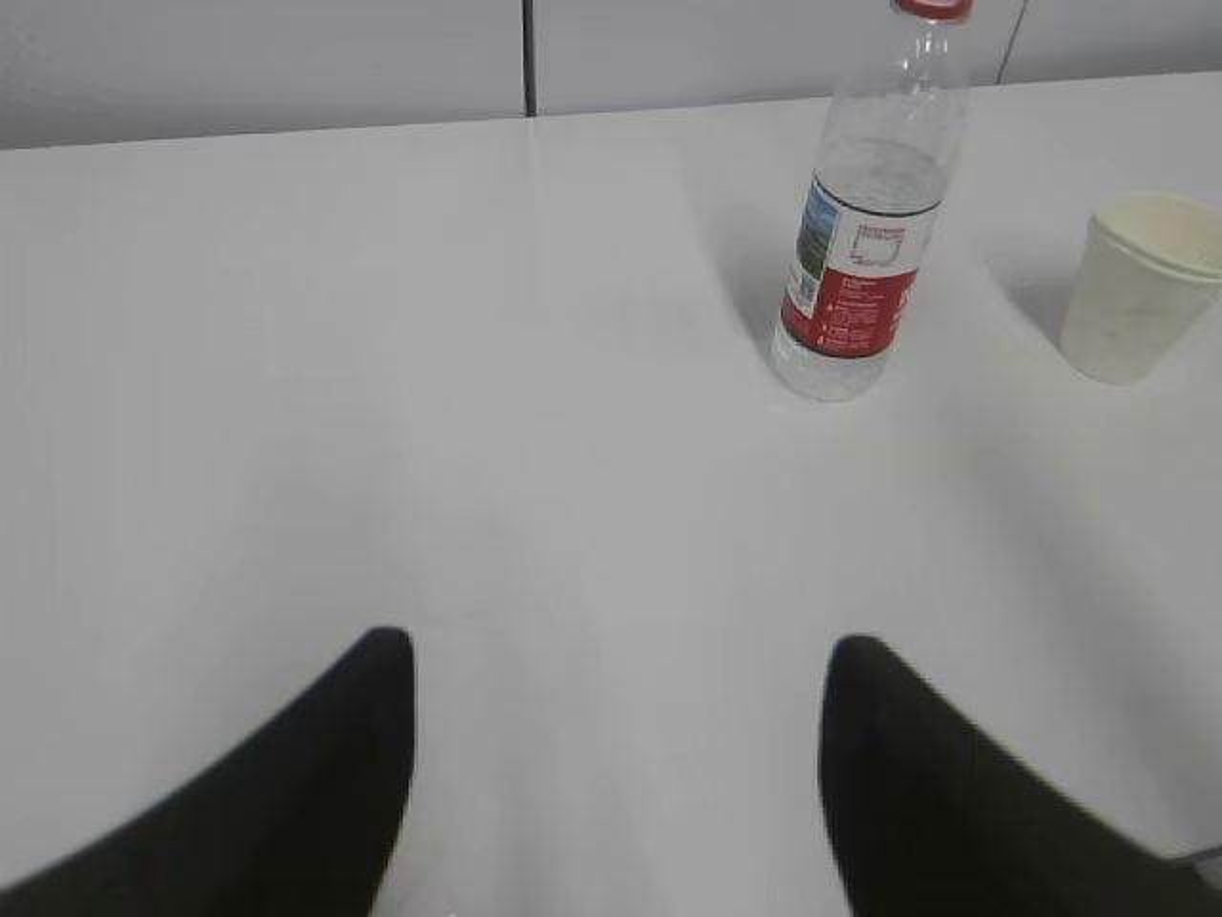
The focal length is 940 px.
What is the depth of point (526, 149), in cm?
67.6
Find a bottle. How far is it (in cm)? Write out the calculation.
Location: (892, 128)
Edge pixels: (813, 179), (937, 210)
Size in the image = sqrt((937 - 813)**2 + (210 - 179)**2) = 128 px
True size ~ 5.7 cm
Distance = focal length * true size / size in the image = 940 * 5.7 / 128 = 41.9 cm
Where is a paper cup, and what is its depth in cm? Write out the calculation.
Location: (1152, 262)
Edge pixels: (1122, 382), (1171, 195)
Size in the image = sqrt((1171 - 1122)**2 + (382 - 195)**2) = 193 px
True size ~ 9.9 cm
Distance = focal length * true size / size in the image = 940 * 9.9 / 193 = 48.2 cm
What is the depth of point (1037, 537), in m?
0.440
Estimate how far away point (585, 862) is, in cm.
33.3
